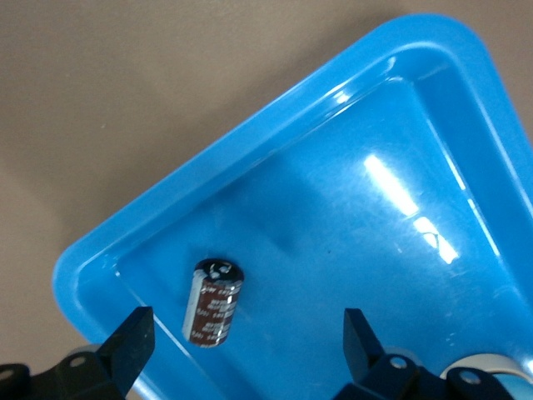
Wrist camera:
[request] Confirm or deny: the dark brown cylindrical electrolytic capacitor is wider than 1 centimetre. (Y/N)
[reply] Y
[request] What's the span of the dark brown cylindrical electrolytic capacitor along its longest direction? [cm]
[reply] roughly 5.2 centimetres
